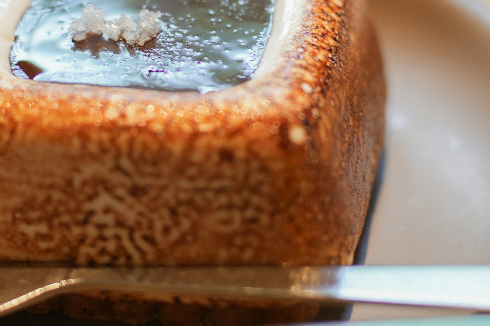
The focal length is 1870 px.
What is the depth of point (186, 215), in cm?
24.7
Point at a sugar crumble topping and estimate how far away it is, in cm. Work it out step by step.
Location: (116, 26)
Edge pixels: (69, 24), (159, 28)
Apparent span = sqrt((159 - 69)^2 + (28 - 24)^2) = 90 px
Physical span ≈ 1.3 cm
Depth = focal length * physical span / apparent span = 1870 * 1.3 / 90 = 27.0 cm
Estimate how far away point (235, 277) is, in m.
0.245
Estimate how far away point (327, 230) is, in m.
0.248
